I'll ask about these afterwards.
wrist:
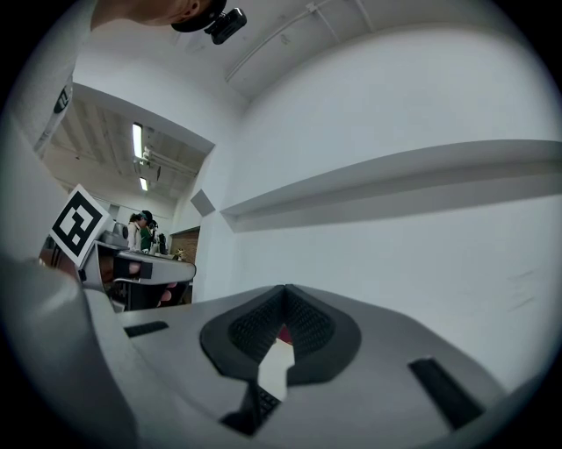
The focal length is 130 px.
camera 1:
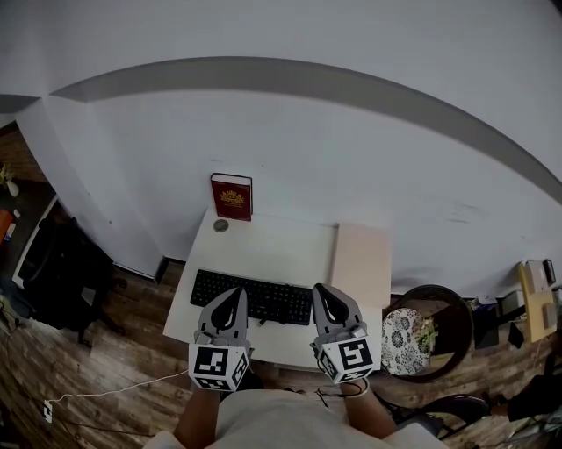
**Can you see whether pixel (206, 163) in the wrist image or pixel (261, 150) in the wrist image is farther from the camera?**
pixel (206, 163) in the wrist image

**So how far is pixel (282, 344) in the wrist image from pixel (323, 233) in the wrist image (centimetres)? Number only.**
56.8

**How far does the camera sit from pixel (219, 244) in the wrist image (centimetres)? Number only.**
96.5

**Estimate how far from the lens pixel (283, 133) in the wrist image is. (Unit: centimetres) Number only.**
64.5

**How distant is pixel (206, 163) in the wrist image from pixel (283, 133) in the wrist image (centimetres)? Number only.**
80.2

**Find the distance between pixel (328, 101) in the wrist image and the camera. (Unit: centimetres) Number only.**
48.1

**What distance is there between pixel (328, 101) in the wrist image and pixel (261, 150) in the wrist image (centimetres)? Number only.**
46.3

